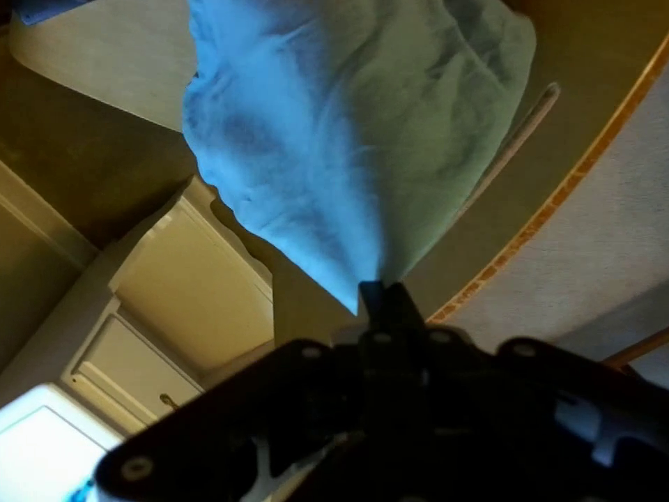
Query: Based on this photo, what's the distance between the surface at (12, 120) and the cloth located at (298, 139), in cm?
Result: Taking depth into account, the surface at (12, 120) and the cloth located at (298, 139) are 116.5 cm apart.
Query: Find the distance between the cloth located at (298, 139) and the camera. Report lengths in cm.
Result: From the look of it, the cloth located at (298, 139) is 17.1 cm from the camera.
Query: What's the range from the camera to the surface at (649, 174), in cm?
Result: The camera depth at the surface at (649, 174) is 115.2 cm.
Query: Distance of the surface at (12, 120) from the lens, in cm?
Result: The depth of the surface at (12, 120) is 107.4 cm.
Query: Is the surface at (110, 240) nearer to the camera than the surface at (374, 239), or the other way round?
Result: Between the surface at (374, 239) and the surface at (110, 240), the one that comes first in depth is the surface at (374, 239).
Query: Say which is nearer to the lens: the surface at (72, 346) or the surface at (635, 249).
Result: Weighing the surface at (72, 346) against the surface at (635, 249) for camera distance, the nearer is the surface at (72, 346).
